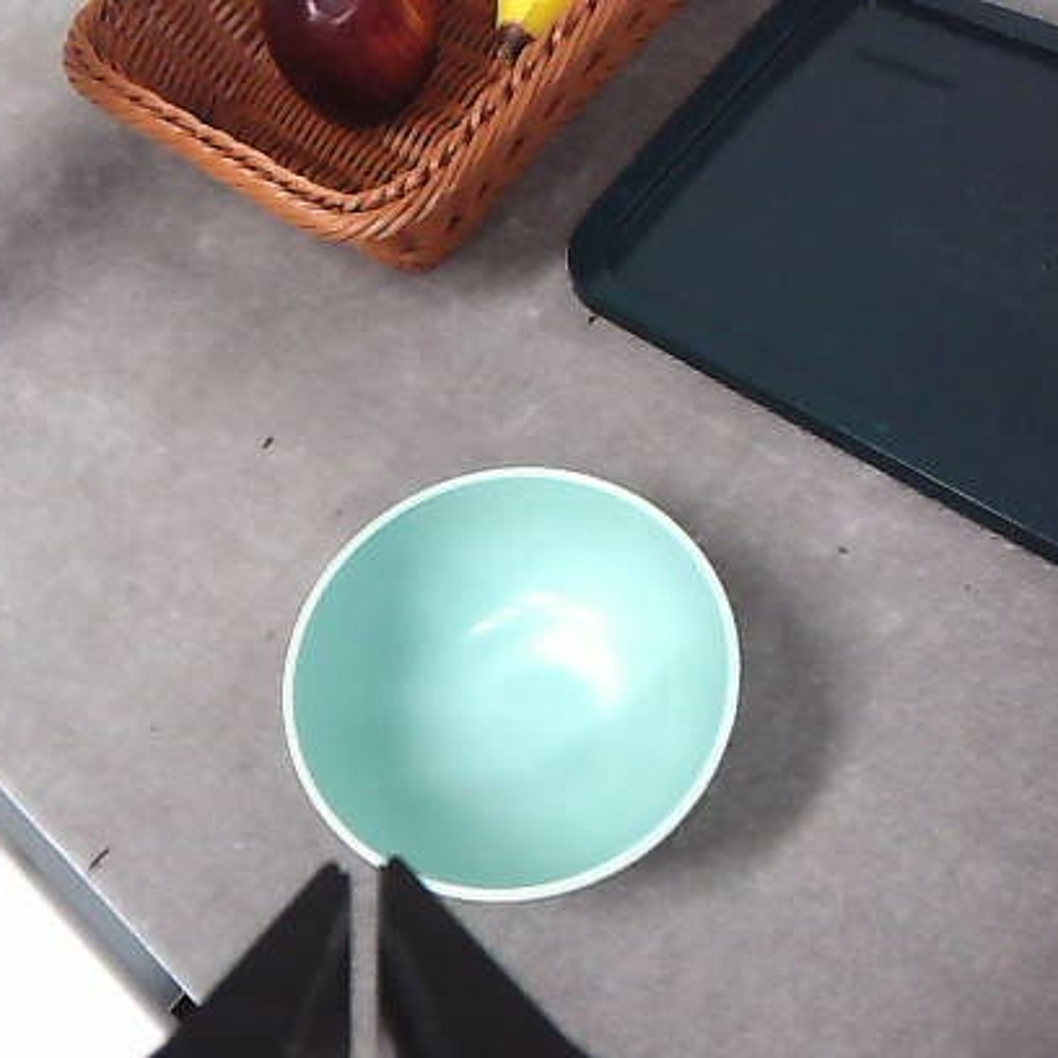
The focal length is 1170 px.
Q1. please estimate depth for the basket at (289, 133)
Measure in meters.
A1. around 0.475 m

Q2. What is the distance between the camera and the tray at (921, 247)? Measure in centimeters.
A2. around 37.3 cm

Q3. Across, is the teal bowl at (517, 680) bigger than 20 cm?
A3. no

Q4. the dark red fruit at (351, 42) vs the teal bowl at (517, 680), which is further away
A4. the dark red fruit

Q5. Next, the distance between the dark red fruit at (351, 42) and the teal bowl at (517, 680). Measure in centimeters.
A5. around 23.9 cm

